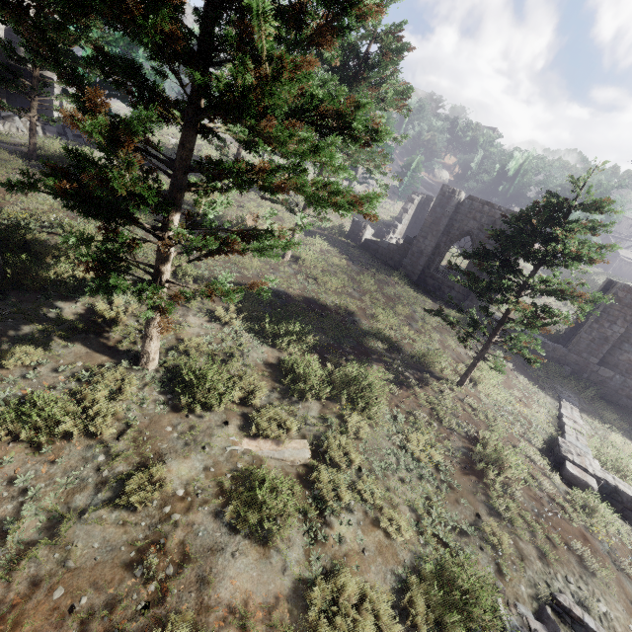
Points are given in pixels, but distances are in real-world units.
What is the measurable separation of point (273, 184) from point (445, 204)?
17439mm

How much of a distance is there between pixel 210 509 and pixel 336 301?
10333 mm

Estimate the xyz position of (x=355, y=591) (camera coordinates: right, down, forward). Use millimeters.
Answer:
(660, 4542, 5219)

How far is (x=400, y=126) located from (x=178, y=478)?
85261 millimetres

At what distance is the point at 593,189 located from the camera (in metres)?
44.5

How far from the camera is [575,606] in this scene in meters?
6.41

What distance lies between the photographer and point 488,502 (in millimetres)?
8023

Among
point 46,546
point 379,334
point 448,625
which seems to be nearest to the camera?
point 46,546

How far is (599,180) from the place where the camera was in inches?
1849

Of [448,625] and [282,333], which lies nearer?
[448,625]

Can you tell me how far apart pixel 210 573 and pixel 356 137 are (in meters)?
7.07

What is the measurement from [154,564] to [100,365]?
447 centimetres

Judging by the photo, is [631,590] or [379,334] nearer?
[631,590]

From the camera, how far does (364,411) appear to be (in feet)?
28.4

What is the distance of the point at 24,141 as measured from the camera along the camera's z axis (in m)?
18.4

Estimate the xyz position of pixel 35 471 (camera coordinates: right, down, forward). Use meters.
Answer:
(-4.50, 2.49, 5.06)

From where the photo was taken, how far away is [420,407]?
33.9 feet

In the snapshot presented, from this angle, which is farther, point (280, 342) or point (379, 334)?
point (379, 334)

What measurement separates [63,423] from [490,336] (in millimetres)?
12225

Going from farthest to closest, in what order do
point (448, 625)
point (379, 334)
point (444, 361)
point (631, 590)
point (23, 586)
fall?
point (379, 334) → point (444, 361) → point (631, 590) → point (448, 625) → point (23, 586)

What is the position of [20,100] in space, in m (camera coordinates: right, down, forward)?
(-24.98, -18.22, 26.69)

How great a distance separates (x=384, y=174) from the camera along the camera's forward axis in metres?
14.8

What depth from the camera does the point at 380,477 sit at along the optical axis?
7.34 metres
